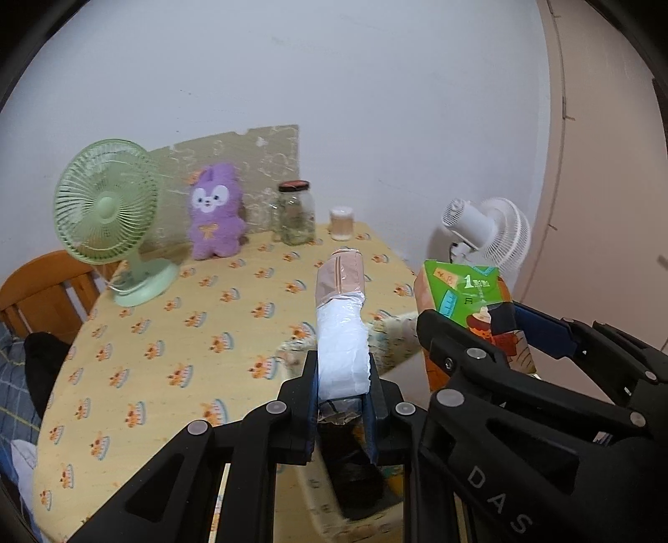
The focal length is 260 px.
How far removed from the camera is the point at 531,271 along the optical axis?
3.218 ft

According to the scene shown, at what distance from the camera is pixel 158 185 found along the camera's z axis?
1.118ft

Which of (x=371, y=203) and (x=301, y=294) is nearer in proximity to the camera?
(x=301, y=294)

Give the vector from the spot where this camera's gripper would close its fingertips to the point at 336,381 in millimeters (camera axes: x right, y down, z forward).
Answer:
(0, -1, -37)

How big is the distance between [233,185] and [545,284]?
4.194 feet

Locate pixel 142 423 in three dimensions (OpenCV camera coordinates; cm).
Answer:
(-23.3, 15.8, 21.3)

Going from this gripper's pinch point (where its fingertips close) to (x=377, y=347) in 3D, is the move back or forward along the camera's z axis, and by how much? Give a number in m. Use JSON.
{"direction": "forward", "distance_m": 0.098}

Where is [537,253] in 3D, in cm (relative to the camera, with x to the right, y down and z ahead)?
(93.8, -18.0, 92.3)

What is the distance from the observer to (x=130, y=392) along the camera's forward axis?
24.4 centimetres

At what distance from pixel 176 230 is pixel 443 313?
0.687 m

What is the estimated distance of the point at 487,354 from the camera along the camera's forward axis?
0.237ft

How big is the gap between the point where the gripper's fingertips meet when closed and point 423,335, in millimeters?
46

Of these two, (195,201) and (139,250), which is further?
(139,250)

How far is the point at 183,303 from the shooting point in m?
0.407

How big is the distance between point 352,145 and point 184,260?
0.517m

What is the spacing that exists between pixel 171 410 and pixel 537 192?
140.1 cm

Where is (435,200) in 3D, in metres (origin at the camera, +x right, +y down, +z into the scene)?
(0.323, -0.301, 0.761)

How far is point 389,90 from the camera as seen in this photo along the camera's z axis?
525 mm

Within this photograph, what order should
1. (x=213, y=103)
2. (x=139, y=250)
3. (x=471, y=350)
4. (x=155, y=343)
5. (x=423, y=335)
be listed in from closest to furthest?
(x=471, y=350) < (x=423, y=335) < (x=155, y=343) < (x=213, y=103) < (x=139, y=250)

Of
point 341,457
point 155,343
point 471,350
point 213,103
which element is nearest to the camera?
point 471,350

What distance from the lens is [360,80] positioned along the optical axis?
495 millimetres

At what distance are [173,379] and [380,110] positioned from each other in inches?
29.23

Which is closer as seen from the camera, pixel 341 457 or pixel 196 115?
pixel 341 457

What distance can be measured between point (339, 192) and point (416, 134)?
0.294 metres

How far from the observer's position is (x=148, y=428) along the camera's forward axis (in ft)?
0.688

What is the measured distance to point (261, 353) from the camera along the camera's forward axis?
32.1 cm

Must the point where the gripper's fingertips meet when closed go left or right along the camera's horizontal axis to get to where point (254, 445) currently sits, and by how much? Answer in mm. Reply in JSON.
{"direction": "left", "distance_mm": 22}
